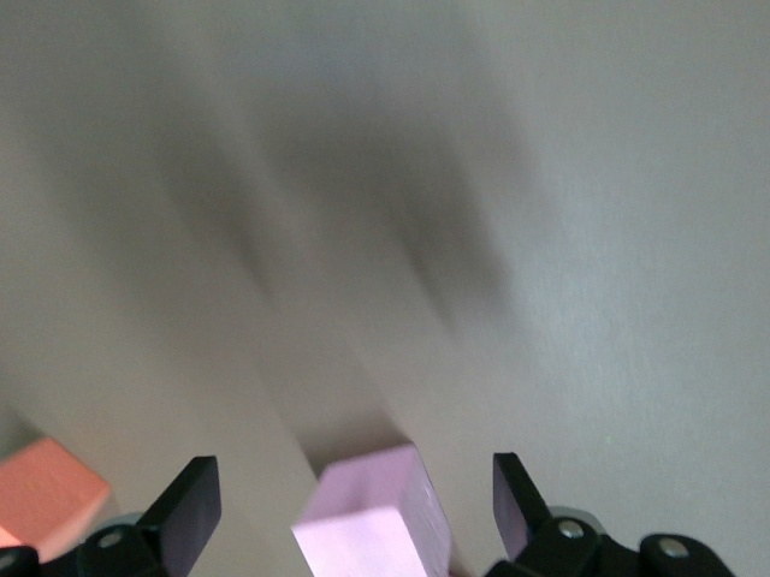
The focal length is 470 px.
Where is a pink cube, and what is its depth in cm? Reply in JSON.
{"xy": [374, 517], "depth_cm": 22.8}
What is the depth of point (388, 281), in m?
0.258
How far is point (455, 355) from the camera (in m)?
0.260
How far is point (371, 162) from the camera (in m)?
0.246
